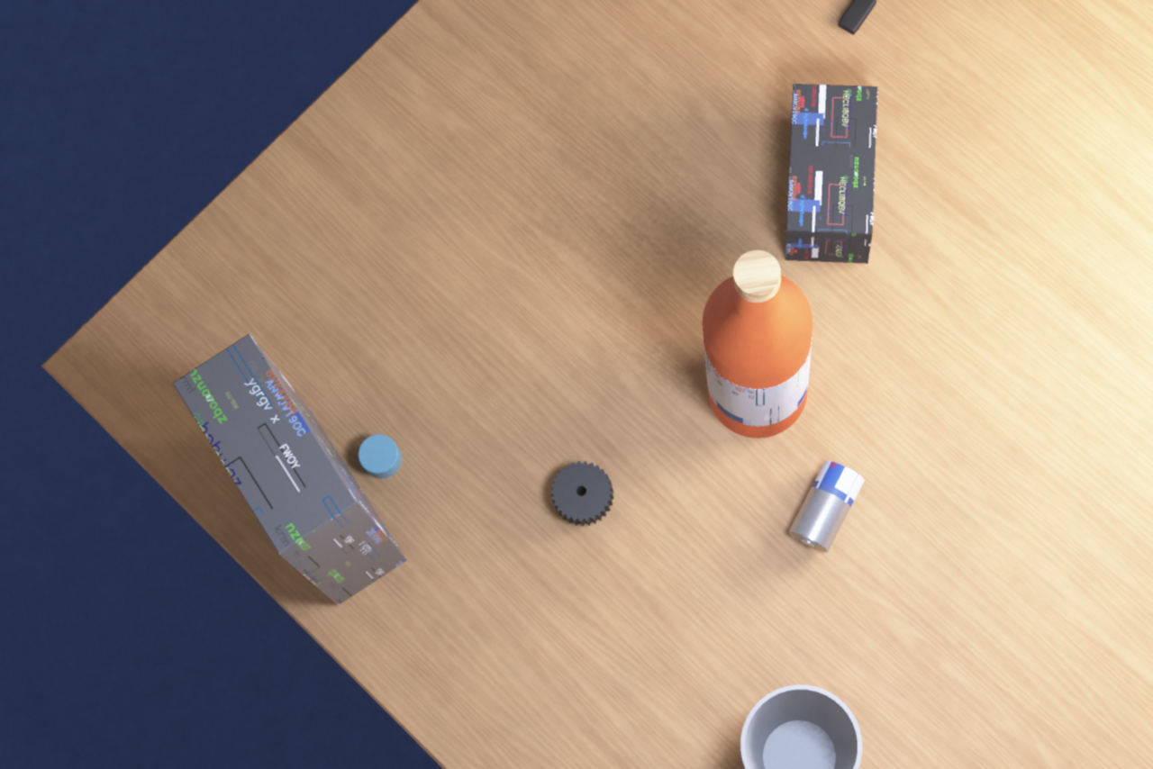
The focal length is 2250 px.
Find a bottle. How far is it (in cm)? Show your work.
Location: (758, 348)
Edges: (703, 340), (810, 348)
Span in pixels = sqrt((810 - 703)^2 + (348 - 340)^2) = 107 px
Real span ≈ 7.3 cm
Depth = focal length * real span / span in pixels = 2250 * 7.3 / 107 = 153.5 cm
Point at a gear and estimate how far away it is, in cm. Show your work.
Location: (578, 484)
Edges: (577, 462), (586, 524)
Span in pixels = sqrt((586 - 577)^2 + (524 - 462)^2) = 63 px
Real span ≈ 4.7 cm
Depth = focal length * real span / span in pixels = 2250 * 4.7 / 63 = 167.9 cm
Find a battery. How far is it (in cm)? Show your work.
Location: (826, 506)
Edges: (806, 545), (846, 467)
Span in pixels = sqrt((846 - 806)^2 + (545 - 467)^2) = 88 px
Real span ≈ 6.5 cm
Depth = focal length * real span / span in pixels = 2250 * 6.5 / 88 = 166.2 cm
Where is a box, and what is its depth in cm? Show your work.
Location: (831, 173)
Edges: (828, 261), (835, 84)
Span in pixels = sqrt((835 - 828)^2 + (261 - 84)^2) = 177 px
Real span ≈ 13.4 cm
Depth = focal length * real span / span in pixels = 2250 * 13.4 / 177 = 170.3 cm
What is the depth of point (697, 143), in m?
1.782
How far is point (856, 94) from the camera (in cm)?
170.3
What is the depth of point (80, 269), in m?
2.623
